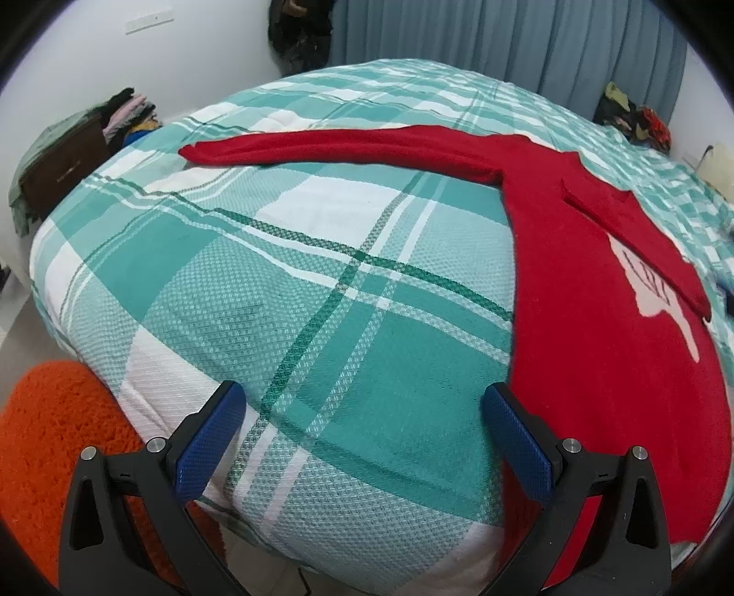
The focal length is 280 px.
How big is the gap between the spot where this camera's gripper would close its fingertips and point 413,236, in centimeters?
8.3

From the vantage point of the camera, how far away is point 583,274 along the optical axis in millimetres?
146

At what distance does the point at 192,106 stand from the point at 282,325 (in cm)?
200.0

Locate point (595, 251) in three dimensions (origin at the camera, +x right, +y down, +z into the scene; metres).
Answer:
(0.184, -0.041, 0.167)

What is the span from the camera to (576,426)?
91 millimetres

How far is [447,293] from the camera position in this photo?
0.132 m

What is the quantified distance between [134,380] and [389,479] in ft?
0.394

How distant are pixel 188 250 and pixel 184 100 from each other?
1.903 m

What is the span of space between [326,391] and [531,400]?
0.086 m

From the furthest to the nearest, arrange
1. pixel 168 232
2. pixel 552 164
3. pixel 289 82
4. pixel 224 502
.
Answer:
pixel 289 82
pixel 552 164
pixel 168 232
pixel 224 502

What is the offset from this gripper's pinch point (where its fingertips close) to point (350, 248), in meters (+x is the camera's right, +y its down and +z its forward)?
(-0.007, -0.064, 0.017)

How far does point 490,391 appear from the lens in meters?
0.097

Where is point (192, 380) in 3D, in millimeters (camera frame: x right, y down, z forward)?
(-70, 32, 97)

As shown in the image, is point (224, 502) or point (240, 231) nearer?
point (224, 502)

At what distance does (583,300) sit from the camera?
0.132 metres

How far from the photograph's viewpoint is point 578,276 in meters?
0.144

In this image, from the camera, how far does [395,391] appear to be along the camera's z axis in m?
0.103

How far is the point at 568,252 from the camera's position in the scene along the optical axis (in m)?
0.158

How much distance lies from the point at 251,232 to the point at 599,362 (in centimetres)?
20.8

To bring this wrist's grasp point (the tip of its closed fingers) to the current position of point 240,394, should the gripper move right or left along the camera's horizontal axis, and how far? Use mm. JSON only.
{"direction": "left", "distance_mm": 45}

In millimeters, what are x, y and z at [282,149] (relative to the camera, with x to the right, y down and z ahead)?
(-76, -144, 229)

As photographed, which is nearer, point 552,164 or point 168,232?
point 168,232

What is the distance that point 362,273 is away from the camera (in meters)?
0.137

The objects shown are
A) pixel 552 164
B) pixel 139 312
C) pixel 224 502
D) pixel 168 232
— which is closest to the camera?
pixel 224 502

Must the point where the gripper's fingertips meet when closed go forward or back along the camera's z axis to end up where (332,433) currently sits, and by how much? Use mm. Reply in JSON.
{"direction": "back", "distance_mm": 38}

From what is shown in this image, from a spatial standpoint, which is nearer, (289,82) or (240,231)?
(240,231)

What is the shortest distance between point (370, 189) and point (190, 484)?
19.6cm
